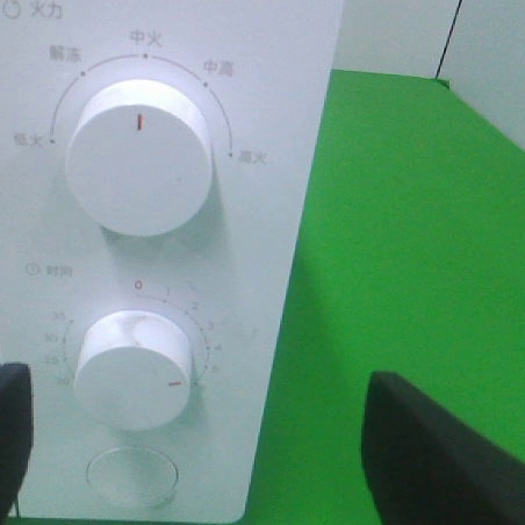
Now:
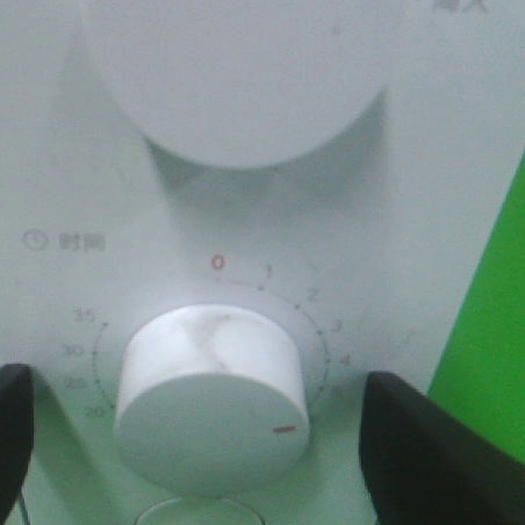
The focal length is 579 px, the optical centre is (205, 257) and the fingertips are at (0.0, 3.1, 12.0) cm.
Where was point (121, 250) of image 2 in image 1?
[81, 276]
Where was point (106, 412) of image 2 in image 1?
[70, 381]
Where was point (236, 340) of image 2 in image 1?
[147, 330]
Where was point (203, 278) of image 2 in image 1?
[130, 294]
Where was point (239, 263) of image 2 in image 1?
[151, 285]
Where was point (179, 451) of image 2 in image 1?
[113, 398]
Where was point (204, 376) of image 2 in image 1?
[126, 349]
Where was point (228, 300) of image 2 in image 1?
[145, 308]
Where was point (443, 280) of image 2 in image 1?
[268, 298]
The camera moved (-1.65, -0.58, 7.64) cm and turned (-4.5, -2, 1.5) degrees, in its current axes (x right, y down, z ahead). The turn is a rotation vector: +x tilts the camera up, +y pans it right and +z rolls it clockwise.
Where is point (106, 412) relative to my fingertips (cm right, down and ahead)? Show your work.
In image 1: (70, 381)
Lens distortion: small
Corrected for the turn = (70, 381) rotated by (4.5, 2, -1.5) degrees = (95, 337)
Shift in y = 337 - 412 = -75 px
Pixels from centre = 337 - 257 = 80 px
Depth = (focal length * move down - pixels from centre * move ahead) / shift = (579 * (-0.58) - 80 * 7.64) / (-75) = (-335.82 - 611.2) / (-75) = -947.02 / (-75) = 12.6 cm
Right of the camera = (x - centre x) * depth / focal length = (106 - 205) * 12.6 / 579 = -2.2 cm
Down from the camera = (y - centre y) * depth / focal length = (412 - 257) * 12.6 / 579 = 3.4 cm
From the fingertips = (right, down, depth) - fingertips = (-2.2, 3.4, 12.6) - (0.0, 3.1, 12.0) = (-2.2, 0.3, 0.6) cm
Between the fingers? maybe
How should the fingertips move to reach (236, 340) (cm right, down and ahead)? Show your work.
In image 1: (147, 330)
Lens distortion: small
Corrected for the turn = (147, 330) rotated by (4.5, 2, -1.5) degrees = (169, 285)
Shift in x = 169 - 236 = -67 px
Pixels from centre = 169 - 205 = -36 px
Depth = (focal length * move right - pixels from centre * move ahead) / shift = (579 * (-1.65) - (-36) * 7.64) / (-67) = (-955.35 - (-275.04)) / (-67) = -680.31 / (-67) = 10.2 cm
Right of the camera = (x - centre x) * depth / focal length = (236 - 205) * 10.2 / 579 = 0.5 cm
Down from the camera = (y - centre y) * depth / focal length = (340 - 257) * 10.2 / 579 = 1.5 cm
From the fingertips = (right, down, depth) - fingertips = (0.5, 1.5, 10.2) - (0.0, 3.1, 12.0) = (0.5, -1.6, -1.8) cm
Between the fingers? no
